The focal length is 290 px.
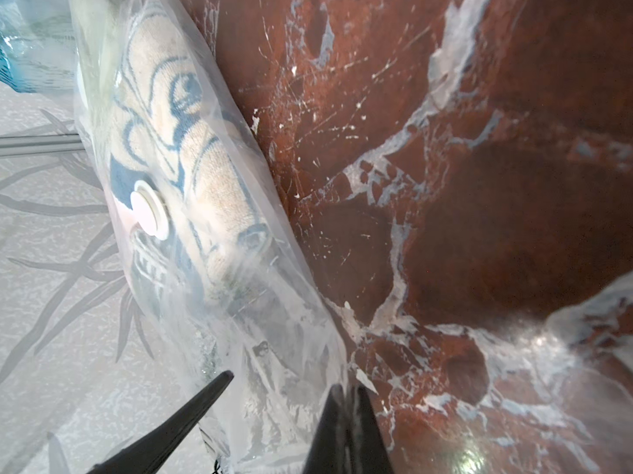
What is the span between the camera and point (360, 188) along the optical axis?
0.136m

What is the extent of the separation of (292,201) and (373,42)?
0.318ft

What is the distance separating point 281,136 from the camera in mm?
175

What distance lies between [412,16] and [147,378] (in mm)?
878

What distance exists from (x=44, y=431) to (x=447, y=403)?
0.855m

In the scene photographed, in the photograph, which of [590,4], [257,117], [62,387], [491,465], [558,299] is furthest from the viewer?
[62,387]

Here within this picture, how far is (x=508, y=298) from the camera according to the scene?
0.311 feet

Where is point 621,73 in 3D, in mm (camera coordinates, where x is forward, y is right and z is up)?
(60, 71, 36)

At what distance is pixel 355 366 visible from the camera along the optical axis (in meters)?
0.179

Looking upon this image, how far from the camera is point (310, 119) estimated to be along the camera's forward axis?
0.151 meters

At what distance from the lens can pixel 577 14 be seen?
0.209 feet

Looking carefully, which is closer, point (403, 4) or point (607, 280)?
point (607, 280)

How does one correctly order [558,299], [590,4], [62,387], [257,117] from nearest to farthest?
[590,4] < [558,299] < [257,117] < [62,387]

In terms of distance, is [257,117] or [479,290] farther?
[257,117]

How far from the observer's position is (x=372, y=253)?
0.462 ft

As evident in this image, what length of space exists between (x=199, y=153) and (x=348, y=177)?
0.374 ft

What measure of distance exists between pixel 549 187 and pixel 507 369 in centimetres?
6.4

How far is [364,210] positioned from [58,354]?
32.95 inches

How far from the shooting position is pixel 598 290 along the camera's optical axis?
0.074 metres

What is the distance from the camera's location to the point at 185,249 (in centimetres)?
25.2

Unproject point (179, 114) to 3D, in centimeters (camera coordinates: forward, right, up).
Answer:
(21.0, -9.2, 7.8)

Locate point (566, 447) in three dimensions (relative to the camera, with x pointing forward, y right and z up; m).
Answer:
(0.092, 0.085, -0.067)

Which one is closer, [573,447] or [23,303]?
[573,447]
